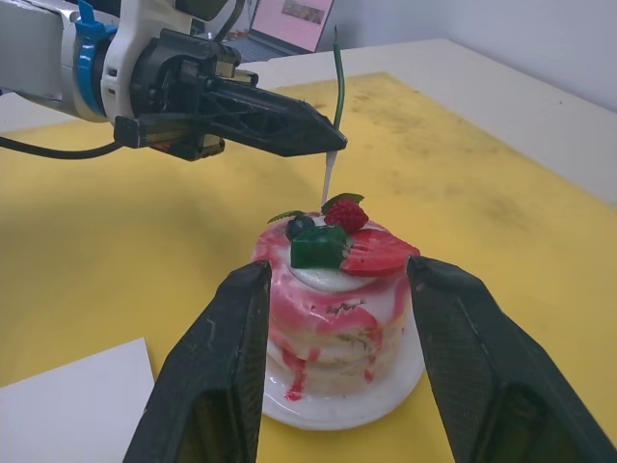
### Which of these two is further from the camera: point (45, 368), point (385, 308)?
Point (45, 368)

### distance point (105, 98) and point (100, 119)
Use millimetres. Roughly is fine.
34 millimetres

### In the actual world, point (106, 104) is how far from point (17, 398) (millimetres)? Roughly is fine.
153 millimetres

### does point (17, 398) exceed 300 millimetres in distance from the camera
No

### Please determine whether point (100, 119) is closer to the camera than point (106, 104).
No

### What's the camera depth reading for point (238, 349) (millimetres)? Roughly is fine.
63 millimetres

